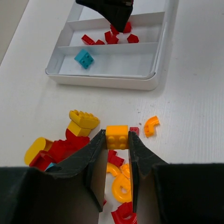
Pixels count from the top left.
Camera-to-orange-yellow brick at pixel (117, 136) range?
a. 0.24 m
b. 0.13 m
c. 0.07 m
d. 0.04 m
b. 0.13 m
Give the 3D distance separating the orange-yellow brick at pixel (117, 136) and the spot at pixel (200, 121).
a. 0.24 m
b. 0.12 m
a. 0.24 m
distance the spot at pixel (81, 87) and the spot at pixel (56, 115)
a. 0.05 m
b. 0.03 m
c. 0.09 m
c. 0.09 m
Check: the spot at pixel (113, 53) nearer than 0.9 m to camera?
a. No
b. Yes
b. Yes
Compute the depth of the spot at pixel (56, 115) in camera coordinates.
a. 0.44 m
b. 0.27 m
a. 0.44 m
